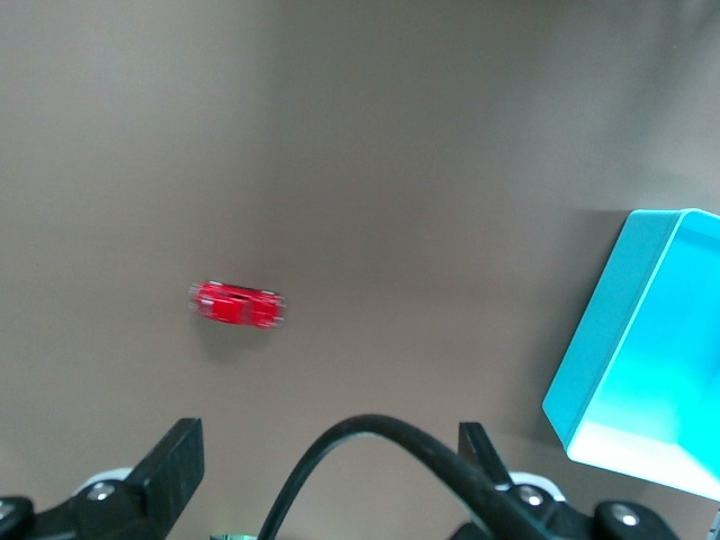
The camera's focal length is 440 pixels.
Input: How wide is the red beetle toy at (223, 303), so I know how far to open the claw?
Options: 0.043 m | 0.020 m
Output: 0.043 m
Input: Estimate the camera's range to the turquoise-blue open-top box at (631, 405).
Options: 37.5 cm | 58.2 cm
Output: 58.2 cm
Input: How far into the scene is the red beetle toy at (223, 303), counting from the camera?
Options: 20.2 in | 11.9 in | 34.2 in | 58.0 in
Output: 20.2 in
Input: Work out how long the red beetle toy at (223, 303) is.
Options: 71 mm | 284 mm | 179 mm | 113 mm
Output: 113 mm
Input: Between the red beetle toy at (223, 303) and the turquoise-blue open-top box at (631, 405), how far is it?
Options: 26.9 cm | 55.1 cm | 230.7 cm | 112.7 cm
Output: 55.1 cm
